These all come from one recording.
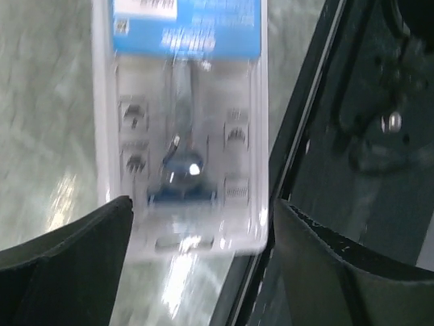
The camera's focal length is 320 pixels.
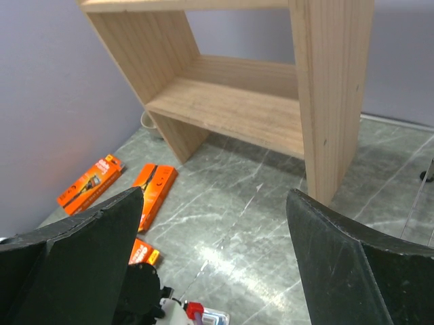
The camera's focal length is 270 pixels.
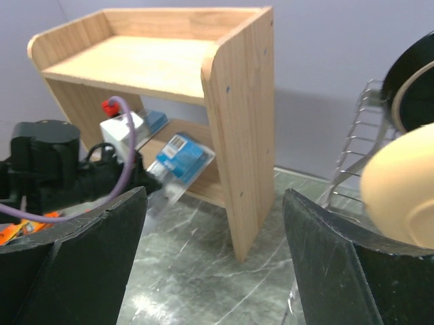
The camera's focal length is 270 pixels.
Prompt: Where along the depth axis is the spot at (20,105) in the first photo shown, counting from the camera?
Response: 17.4 centimetres.

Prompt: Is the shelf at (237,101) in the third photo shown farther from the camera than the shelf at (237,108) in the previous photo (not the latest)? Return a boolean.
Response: False

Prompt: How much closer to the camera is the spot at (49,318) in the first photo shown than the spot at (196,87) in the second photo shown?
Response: 49.2 centimetres.

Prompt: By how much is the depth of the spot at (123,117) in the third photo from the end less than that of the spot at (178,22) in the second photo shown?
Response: 39.6 centimetres.

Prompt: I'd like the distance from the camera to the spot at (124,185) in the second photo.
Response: 75.8 centimetres.

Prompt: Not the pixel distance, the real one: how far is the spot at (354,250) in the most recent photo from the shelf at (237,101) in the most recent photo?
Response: 33.7 centimetres.

